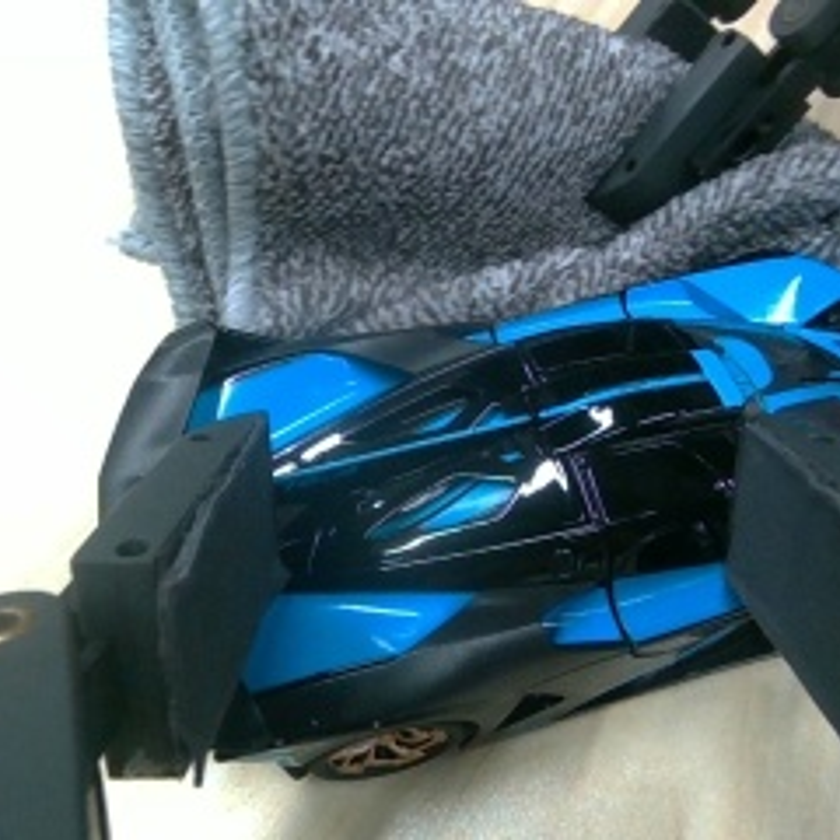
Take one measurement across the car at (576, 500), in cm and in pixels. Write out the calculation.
Physical span ≈ 6.5 cm
Opposite edges: (553, 308), (601, 700)
Span in pixels = √((601 − 553)² + (700 − 308)²) = 395 px
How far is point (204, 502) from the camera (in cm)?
7.4
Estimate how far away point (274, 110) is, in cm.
12.5
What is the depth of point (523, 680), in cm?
10.0
